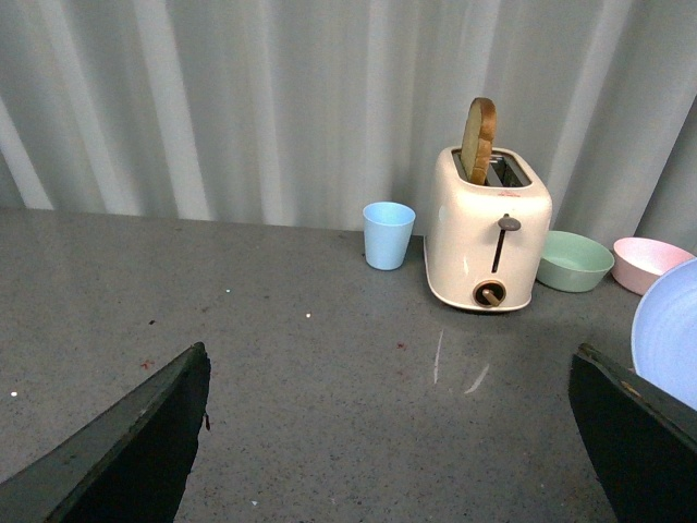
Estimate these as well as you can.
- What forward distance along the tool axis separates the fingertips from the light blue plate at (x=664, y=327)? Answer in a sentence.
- For the fingertips to be even with the light blue plate at (x=664, y=327), the arm must advance 19.6 centimetres.
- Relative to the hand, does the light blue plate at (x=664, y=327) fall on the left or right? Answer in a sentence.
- The side of the gripper that the light blue plate at (x=664, y=327) is on is the right.
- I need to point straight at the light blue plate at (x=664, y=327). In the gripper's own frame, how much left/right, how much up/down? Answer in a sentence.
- To line the gripper up with the light blue plate at (x=664, y=327) in its own frame, it should move 24.4 centimetres to the right and 14.4 centimetres down.
